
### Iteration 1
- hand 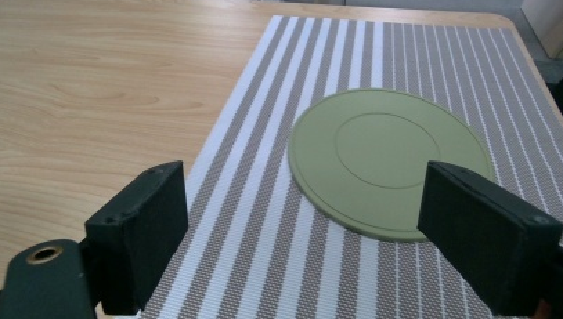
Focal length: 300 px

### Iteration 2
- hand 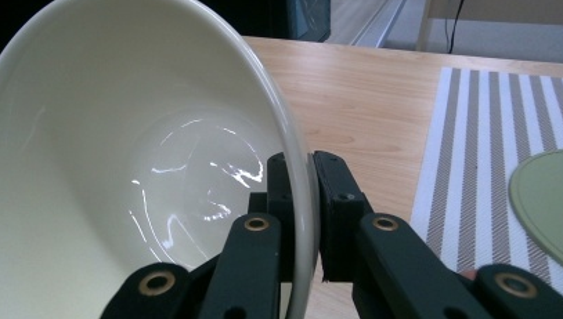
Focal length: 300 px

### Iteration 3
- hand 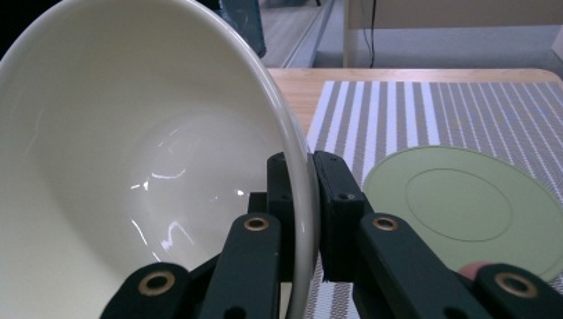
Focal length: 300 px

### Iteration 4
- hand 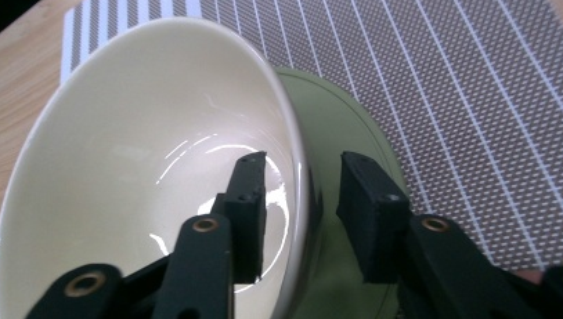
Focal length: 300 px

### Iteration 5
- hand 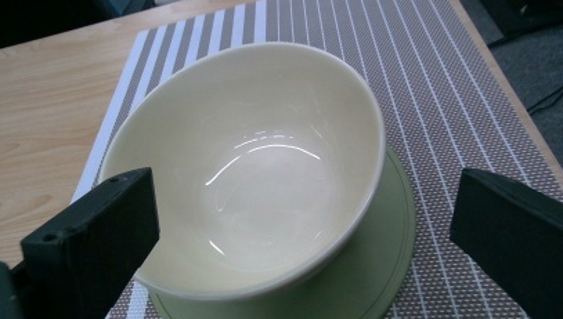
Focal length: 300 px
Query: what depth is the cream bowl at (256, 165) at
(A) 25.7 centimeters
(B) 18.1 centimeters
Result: B
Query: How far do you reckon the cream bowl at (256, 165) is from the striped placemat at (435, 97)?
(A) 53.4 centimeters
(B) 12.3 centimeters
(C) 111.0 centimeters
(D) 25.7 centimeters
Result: B
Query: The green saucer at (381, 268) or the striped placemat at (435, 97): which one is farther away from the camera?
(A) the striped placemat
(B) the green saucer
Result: A
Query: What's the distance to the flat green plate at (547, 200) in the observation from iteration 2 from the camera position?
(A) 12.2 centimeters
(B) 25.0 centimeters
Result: B
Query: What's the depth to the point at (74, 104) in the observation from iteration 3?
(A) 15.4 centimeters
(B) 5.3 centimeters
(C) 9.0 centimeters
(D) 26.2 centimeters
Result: A
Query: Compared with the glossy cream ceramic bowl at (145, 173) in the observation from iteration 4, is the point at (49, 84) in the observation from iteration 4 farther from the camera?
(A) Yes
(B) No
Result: A
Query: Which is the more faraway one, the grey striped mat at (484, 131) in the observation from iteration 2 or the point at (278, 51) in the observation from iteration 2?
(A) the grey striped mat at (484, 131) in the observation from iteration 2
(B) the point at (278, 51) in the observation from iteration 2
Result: B
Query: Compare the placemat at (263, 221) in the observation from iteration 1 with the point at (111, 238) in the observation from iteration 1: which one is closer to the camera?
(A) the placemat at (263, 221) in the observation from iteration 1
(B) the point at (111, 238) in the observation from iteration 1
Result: B
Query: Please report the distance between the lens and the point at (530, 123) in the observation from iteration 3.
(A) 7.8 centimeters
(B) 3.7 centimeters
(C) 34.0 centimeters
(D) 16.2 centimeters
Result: C
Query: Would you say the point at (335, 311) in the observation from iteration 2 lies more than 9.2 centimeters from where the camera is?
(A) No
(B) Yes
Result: B
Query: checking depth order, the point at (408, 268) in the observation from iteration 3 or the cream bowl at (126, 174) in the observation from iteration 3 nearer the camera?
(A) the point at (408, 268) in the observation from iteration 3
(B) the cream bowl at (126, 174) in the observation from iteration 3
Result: A
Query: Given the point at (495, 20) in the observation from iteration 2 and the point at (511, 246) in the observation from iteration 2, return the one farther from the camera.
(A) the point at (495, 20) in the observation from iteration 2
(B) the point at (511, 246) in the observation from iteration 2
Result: A
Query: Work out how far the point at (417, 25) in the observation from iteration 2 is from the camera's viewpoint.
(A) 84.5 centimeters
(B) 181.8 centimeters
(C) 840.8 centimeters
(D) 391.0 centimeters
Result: B
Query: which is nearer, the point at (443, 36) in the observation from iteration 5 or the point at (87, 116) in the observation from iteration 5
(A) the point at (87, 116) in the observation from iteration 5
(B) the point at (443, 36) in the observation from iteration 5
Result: B
